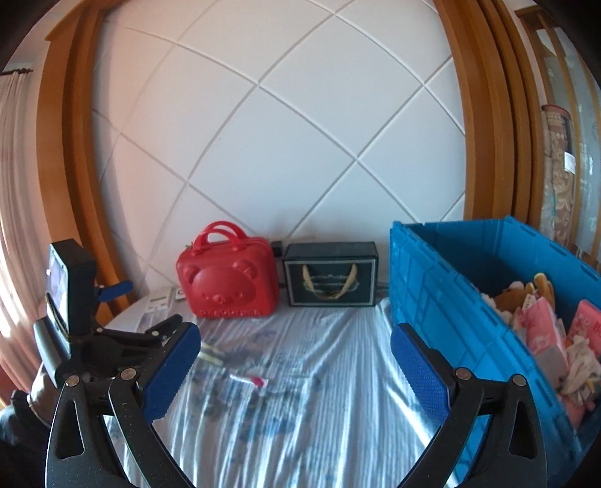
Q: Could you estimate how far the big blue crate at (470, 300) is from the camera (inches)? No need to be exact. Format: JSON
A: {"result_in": 8}
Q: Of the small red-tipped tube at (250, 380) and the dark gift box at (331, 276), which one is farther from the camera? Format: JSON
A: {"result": "dark gift box"}
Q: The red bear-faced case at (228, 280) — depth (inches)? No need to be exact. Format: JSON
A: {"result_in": 24}
